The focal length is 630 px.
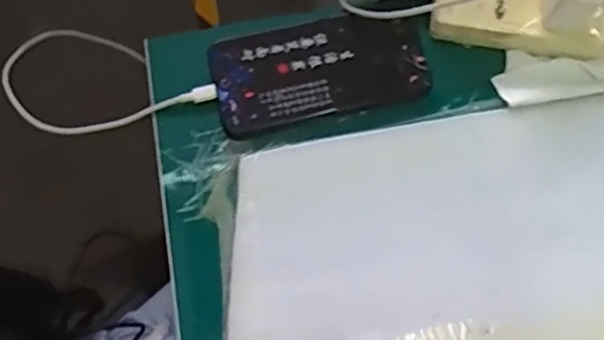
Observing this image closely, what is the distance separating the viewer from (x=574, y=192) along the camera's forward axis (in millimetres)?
427

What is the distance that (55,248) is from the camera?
0.640 meters

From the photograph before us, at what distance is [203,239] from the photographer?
0.447 meters

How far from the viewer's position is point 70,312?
592 millimetres

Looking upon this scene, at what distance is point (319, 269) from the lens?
434 mm

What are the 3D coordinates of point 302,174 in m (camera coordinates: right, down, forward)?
(0.001, 0.003, 0.445)

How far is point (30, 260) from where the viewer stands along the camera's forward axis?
0.632 meters

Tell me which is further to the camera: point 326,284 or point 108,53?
point 108,53

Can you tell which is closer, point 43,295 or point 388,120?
point 388,120

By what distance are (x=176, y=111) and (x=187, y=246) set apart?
0.319 feet

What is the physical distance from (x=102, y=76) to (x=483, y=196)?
1.202 feet

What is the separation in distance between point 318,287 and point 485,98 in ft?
0.603

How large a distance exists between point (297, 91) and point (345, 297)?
0.148 m

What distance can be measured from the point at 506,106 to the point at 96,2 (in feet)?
3.627

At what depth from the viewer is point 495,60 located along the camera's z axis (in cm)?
46.7

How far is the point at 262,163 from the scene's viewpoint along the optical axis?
450 millimetres

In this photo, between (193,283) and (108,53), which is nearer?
(193,283)

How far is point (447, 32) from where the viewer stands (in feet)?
1.495

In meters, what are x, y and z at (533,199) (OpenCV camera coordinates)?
(0.160, 0.020, 0.430)

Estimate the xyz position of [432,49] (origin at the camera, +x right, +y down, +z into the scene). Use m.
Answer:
(0.099, -0.091, 0.468)

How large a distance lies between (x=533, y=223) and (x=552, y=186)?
0.095 ft
